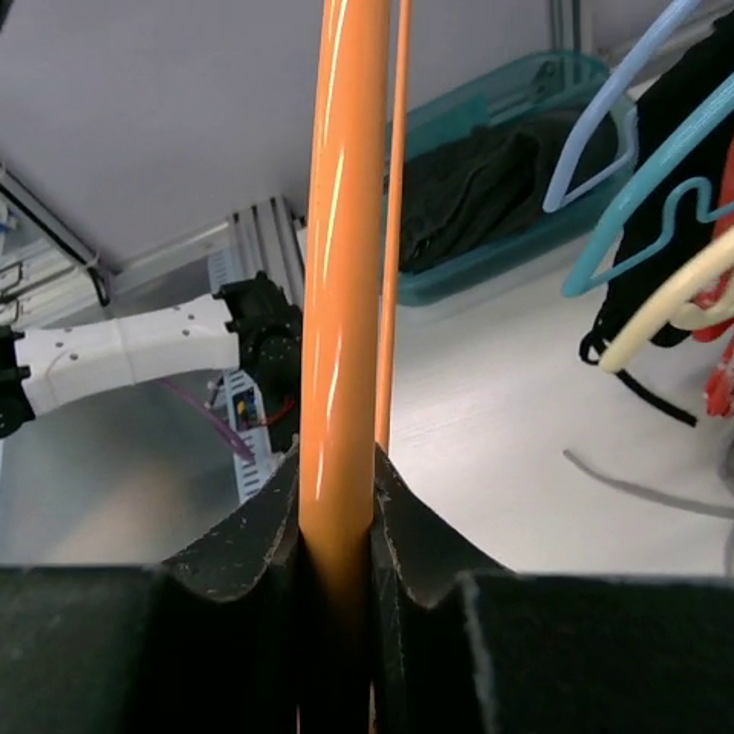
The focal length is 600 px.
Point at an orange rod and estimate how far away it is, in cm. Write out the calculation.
Location: (350, 92)
Endpoints: (305, 322), (377, 325)
Size in the image = sqrt((377 - 305)^2 + (325 - 322)^2) = 72 px
Real size: about 1.1 cm
Distance from the camera = focal length * real size / size in the image = 600 * 1.1 / 72 = 9.2 cm
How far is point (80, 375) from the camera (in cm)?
52.8
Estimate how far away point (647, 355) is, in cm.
59.2
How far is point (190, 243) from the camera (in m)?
0.884
